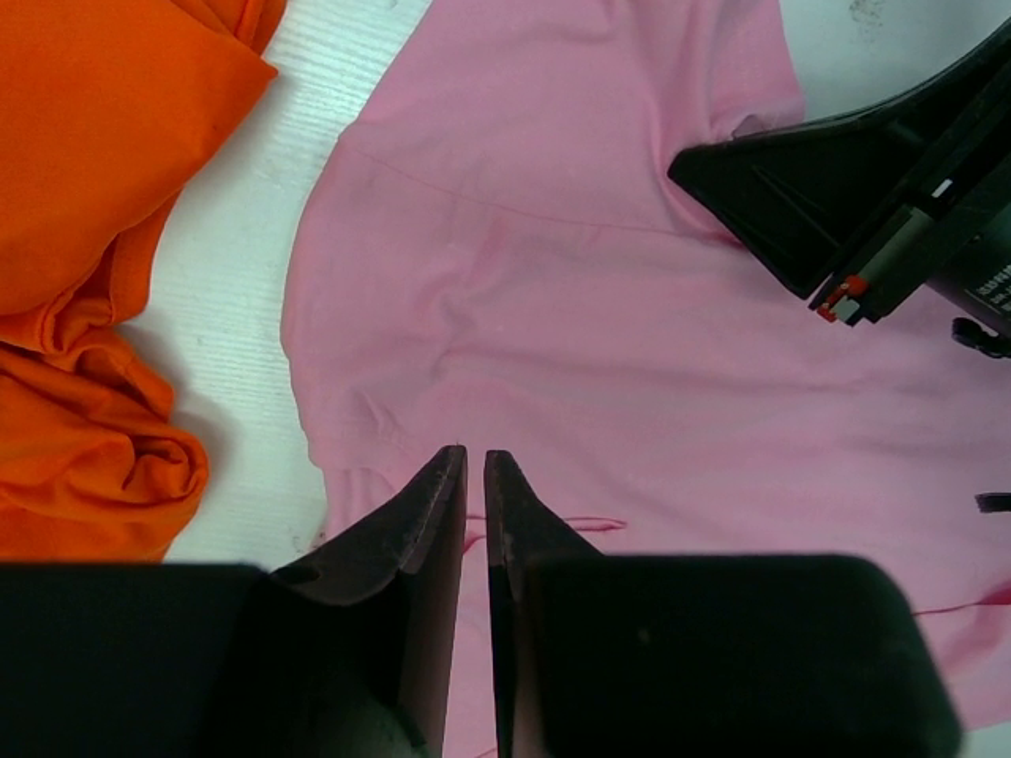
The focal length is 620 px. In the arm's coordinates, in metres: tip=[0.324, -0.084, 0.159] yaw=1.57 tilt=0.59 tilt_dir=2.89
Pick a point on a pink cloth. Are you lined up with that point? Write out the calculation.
Pink cloth: at (507, 285)
Spot straight below the gripper: (438, 331)
Gap right in the picture: about 0.032 m
Gap up in the picture: about 0.020 m
Picture right, in the arm's axes = (cos(yaw), sin(yaw)) = (cos(1.57), sin(1.57)) = (0.001, 1.000)
Picture up, in the arm's axes = (-sin(yaw), cos(yaw)) = (-1.000, 0.001)
Move = gap right * picture right + gap up * picture up = 0.032 * (0.001, 1.000) + 0.020 * (-1.000, 0.001) = (-0.020, 0.032) m
Target = tip + move = (0.324, -0.084) + (-0.020, 0.032) = (0.304, -0.052) m
Length of the move = sqrt((-0.020)^2 + 0.032^2) = 0.038 m
Lined up (within 0.02 m)? 0.038 >= 0.02, so no
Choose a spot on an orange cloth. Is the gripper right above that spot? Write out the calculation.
Orange cloth: at (124, 93)
Spot straight below the gripper: (438, 331)
Gap right in the picture: about -0.105 m
Gap up in the picture: about 0.093 m
Picture right, in the arm's axes = (cos(yaw), sin(yaw)) = (cos(1.57), sin(1.57)) = (0.001, 1.000)
Picture up, in the arm's axes = (-sin(yaw), cos(yaw)) = (-1.000, 0.001)
Move = gap right * picture right + gap up * picture up = -0.105 * (0.001, 1.000) + 0.093 * (-1.000, 0.001) = (-0.093, -0.105) m
Target = tip + move = (0.324, -0.084) + (-0.093, -0.105) = (0.231, -0.189) m
Length of the move = sqrt((-0.093)^2 + (-0.105)^2) = 0.140 m
Lined up (within 0.02 m)? 0.140 >= 0.02, so no
